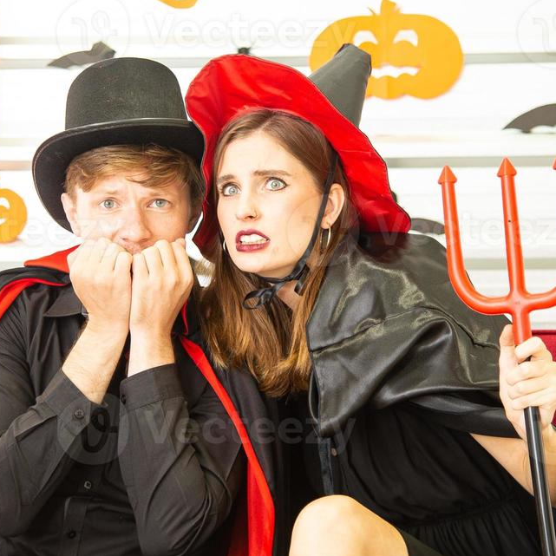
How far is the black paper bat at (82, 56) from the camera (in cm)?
303.5
